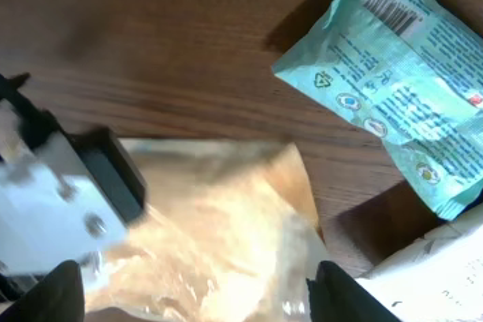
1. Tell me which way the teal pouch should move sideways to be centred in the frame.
Left.
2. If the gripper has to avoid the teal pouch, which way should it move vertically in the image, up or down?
Down.
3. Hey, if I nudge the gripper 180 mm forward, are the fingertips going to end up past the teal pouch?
Yep.
